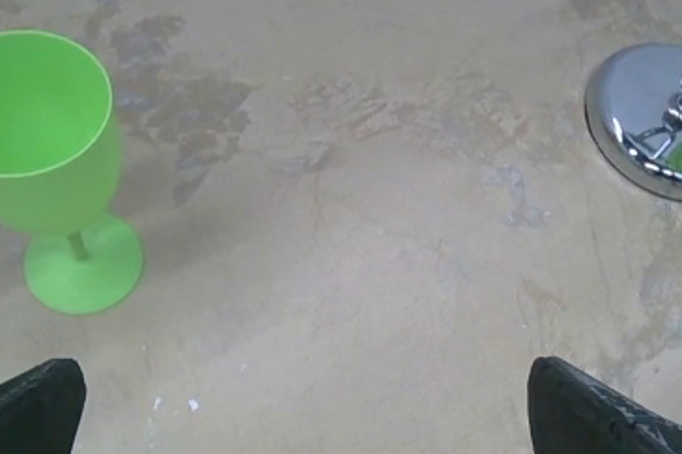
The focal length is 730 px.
How far to go forward till I'm level with the green cup at column 17, row 107?
Answer:
22.5 cm
State whether the green cup at column 17, row 107 appears left or right of the gripper.
Answer:
left
